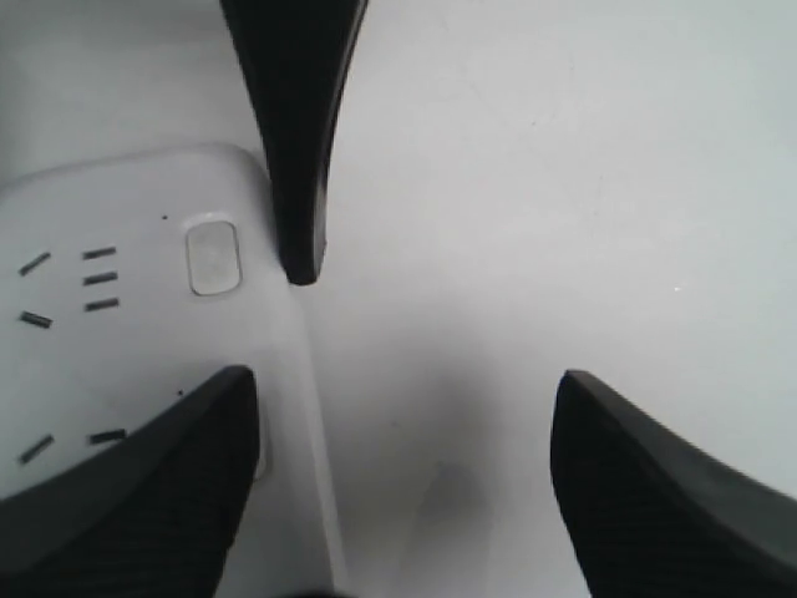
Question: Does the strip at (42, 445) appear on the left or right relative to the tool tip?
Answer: Left, judging by the image.

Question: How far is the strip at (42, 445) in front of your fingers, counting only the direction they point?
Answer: Still 0.8 cm.

